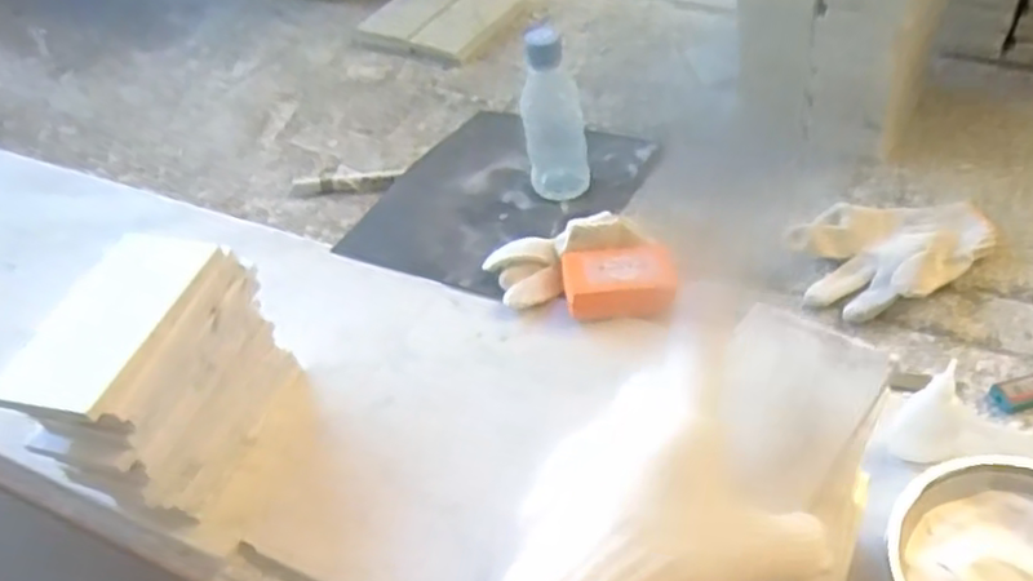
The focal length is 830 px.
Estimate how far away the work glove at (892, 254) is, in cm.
69.6
